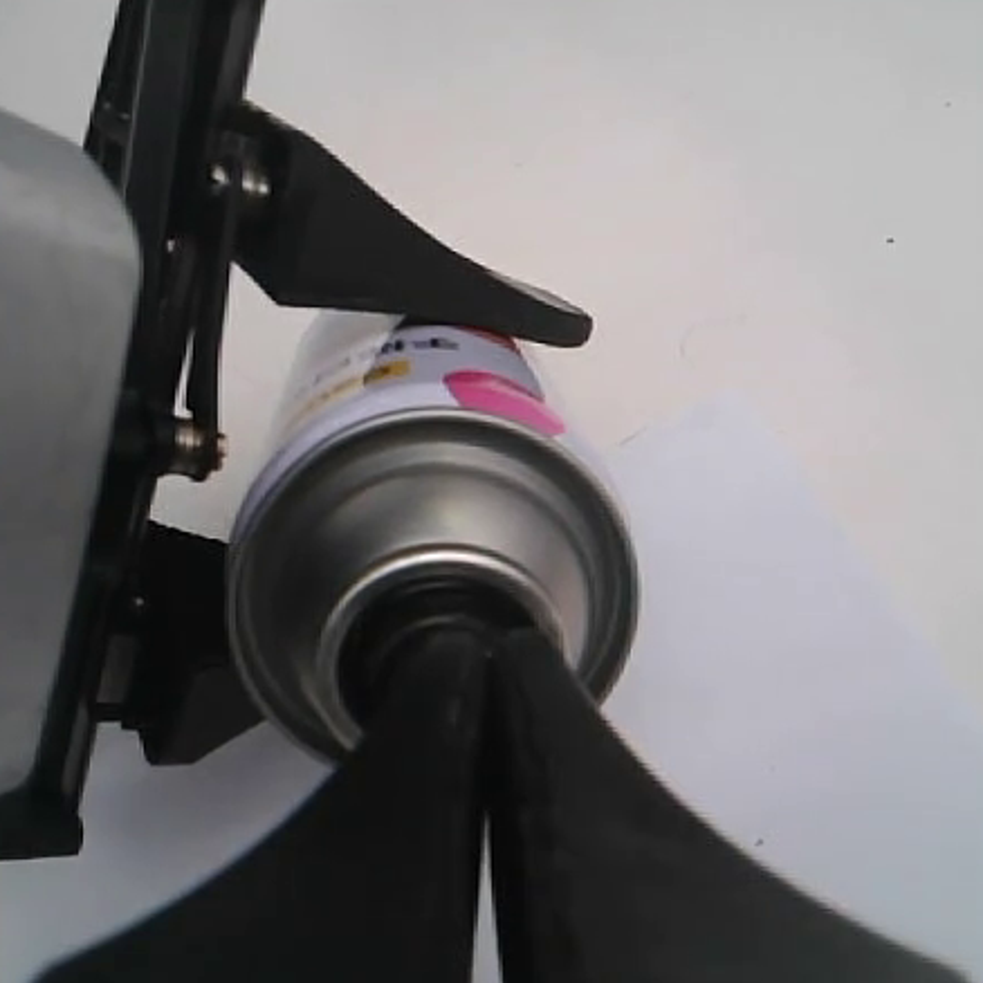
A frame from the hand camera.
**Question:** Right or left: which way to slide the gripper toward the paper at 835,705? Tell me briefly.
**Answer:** Right, no doubt.

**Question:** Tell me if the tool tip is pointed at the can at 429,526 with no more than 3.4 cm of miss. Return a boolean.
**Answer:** true

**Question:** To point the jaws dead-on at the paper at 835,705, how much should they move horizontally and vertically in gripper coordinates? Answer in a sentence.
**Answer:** Move 8.1 cm to the right and 6.5 cm down.

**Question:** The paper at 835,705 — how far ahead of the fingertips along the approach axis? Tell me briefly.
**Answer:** 11.2 cm.

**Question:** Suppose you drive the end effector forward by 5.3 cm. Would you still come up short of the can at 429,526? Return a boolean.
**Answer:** false

